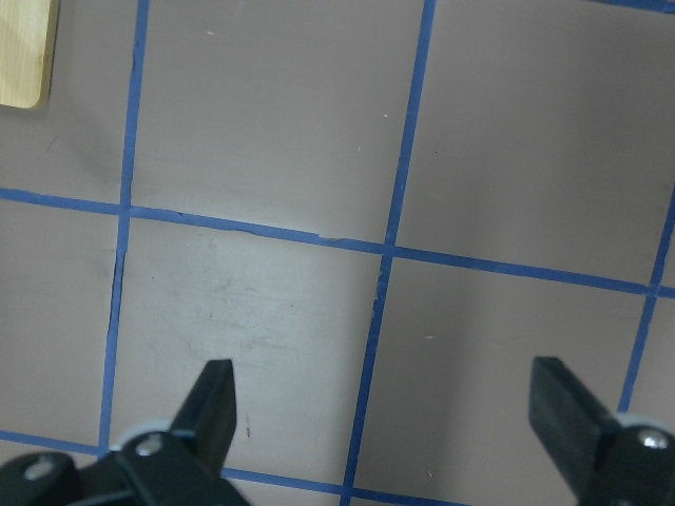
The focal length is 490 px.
Let me check the distance from point (529,135) to point (436,97).
a: 6.2 centimetres
b: 8.7 centimetres
c: 4.4 centimetres
d: 12.3 centimetres
=> b: 8.7 centimetres
Range to point (33,298)?
a: 45.5 centimetres
b: 29.6 centimetres
=> a: 45.5 centimetres
Estimate the camera's range to point (198,91).
a: 291.4 centimetres
b: 80.7 centimetres
c: 153.4 centimetres
d: 42.5 centimetres
=> d: 42.5 centimetres
Is point (573,69) less than 20 centimetres from the camera?
a: Yes
b: No
=> b: No
Guess how far point (600,114) is from the lens.
a: 42.0 centimetres
b: 87.4 centimetres
c: 20.1 centimetres
d: 9.7 centimetres
=> a: 42.0 centimetres
How far is point (529,135) from me, looking through this camera?
a: 195.0 centimetres
b: 42.4 centimetres
c: 19.7 centimetres
d: 90.9 centimetres
=> b: 42.4 centimetres
What distance separates point (517,376) from the camera?
a: 32.2 centimetres
b: 45.4 centimetres
c: 64.2 centimetres
=> b: 45.4 centimetres
